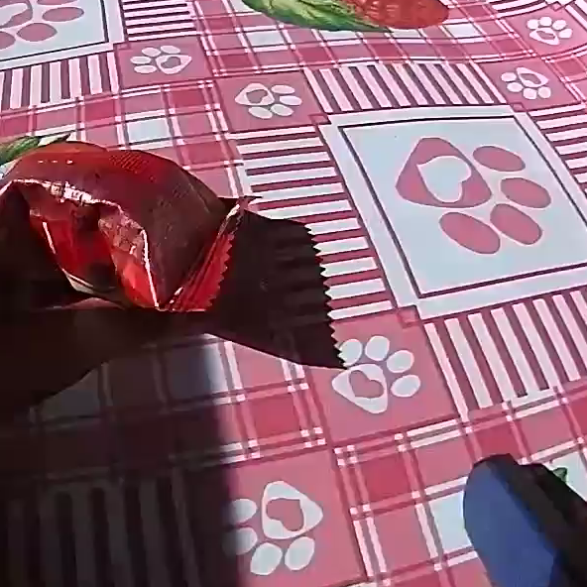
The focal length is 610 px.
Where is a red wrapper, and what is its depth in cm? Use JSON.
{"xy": [129, 227], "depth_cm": 11.8}
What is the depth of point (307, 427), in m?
0.120
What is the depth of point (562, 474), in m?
0.111
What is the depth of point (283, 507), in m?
0.111
